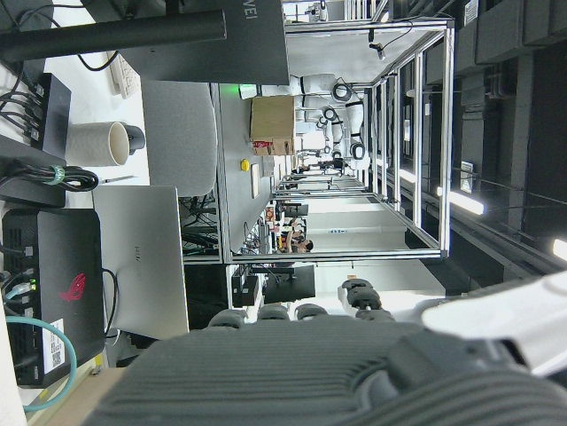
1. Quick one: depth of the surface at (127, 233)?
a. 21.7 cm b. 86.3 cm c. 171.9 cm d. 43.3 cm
b
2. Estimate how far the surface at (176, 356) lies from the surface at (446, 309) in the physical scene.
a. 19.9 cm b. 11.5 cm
b
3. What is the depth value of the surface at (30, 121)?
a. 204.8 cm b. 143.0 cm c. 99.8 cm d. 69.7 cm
d
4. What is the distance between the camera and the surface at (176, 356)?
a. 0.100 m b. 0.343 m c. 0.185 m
a
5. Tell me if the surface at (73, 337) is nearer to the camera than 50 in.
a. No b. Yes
b
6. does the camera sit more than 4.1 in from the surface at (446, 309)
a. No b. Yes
b
